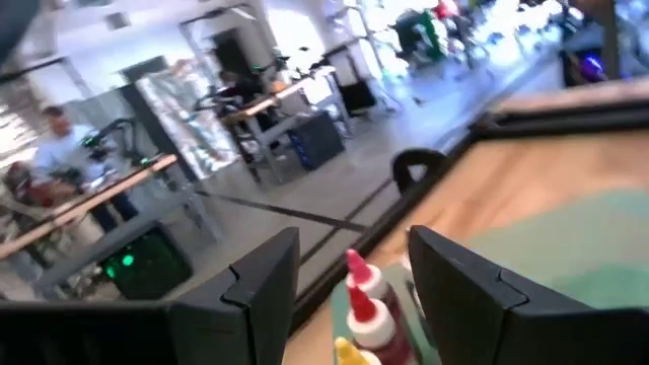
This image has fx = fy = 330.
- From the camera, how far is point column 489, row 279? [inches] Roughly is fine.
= 3
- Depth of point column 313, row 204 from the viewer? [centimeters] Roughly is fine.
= 265
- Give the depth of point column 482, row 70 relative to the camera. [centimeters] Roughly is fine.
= 371
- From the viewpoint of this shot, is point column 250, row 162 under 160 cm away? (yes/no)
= No.
